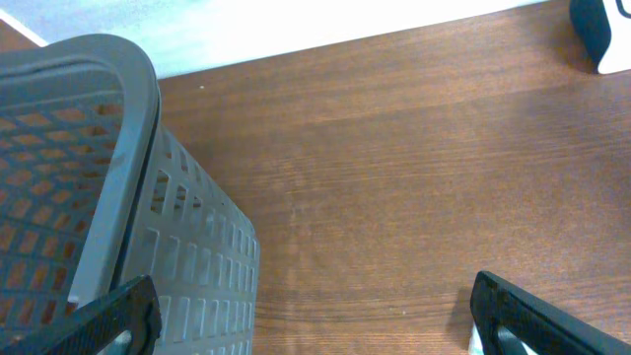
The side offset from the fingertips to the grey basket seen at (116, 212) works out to 88 mm to the left.
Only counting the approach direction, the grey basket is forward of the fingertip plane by 49 mm.
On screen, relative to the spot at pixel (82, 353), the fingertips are higher.
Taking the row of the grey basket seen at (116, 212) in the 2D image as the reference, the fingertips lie below it.
